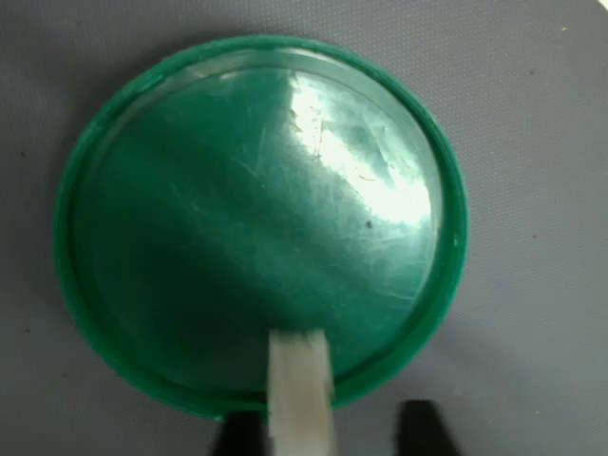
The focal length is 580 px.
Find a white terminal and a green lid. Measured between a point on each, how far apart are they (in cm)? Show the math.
White terminal: at (300, 386), depth ≈ 11.8 cm
Green lid: at (191, 237), depth ≈ 12.7 cm
Difference in the image plane ≈ 3.9 cm
Depth difference = 12.7 - 11.8 = 0.9 cm
Straight-line distance = √(difference in the image plane² + depth difference²) = √(3.9² + 0.9²) = 4.0 cm
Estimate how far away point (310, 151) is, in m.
0.124
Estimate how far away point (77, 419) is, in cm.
14.3
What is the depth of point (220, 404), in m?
0.139
